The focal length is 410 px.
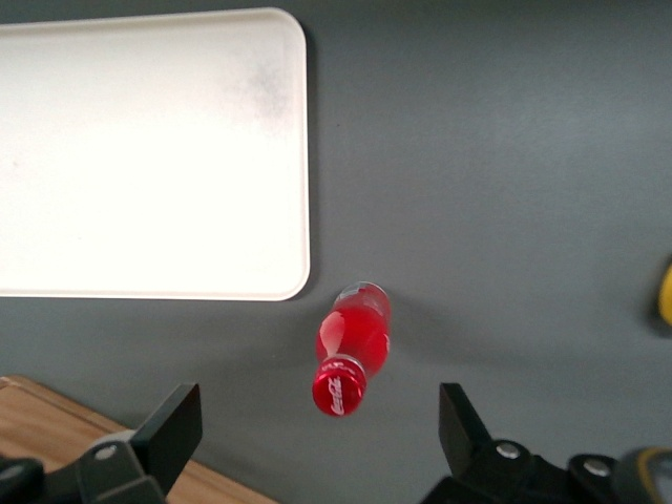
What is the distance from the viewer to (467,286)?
379 millimetres

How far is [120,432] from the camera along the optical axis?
1.376ft

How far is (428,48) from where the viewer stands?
0.36 meters

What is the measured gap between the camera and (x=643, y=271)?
0.36 metres

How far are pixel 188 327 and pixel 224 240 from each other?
9.7cm

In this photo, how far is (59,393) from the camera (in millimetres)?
433

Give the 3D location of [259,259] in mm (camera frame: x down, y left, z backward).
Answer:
(7, 79, -396)

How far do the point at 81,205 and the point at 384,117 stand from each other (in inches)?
12.47

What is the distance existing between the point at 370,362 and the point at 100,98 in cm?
36.7

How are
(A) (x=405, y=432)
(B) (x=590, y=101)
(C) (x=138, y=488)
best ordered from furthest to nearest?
1. (A) (x=405, y=432)
2. (B) (x=590, y=101)
3. (C) (x=138, y=488)

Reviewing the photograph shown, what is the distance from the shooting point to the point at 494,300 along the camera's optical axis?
378 mm

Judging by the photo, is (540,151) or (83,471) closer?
(83,471)

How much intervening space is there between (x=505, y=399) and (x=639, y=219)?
20.5 cm

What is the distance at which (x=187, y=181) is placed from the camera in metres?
0.40

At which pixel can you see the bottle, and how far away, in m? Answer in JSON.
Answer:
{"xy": [350, 348], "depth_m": 0.247}

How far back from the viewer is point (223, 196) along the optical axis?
1.291ft

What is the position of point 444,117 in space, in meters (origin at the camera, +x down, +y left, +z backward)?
(-0.123, -0.094, -0.366)

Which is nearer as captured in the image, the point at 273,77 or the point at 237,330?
the point at 273,77
